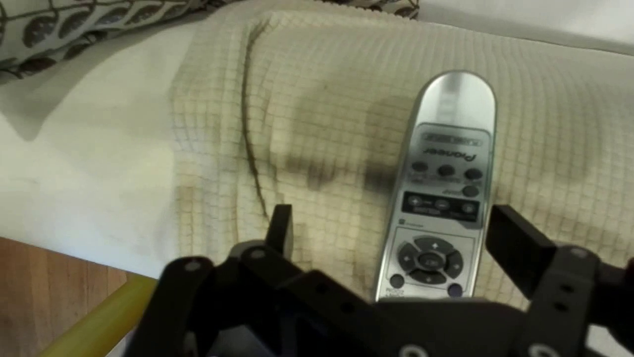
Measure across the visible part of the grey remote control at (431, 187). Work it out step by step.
Real size ≈ 4.3 cm
Endpoints: (396, 181), (489, 199)
Size in pixels = √((489 − 396)² + (199 − 181)²) = 95 px
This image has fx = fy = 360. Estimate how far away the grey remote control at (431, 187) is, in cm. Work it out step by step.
Depth = focal length × real size ÷ size in pixels = 360 × 4.3 ÷ 95 = 16.3 cm
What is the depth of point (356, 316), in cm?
8.1
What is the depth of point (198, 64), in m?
0.203
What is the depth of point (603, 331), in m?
0.194
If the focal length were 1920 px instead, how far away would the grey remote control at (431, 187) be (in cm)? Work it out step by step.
Depth = focal length × real size ÷ size in pixels = 1920 × 4.3 ÷ 95 = 86.9 cm
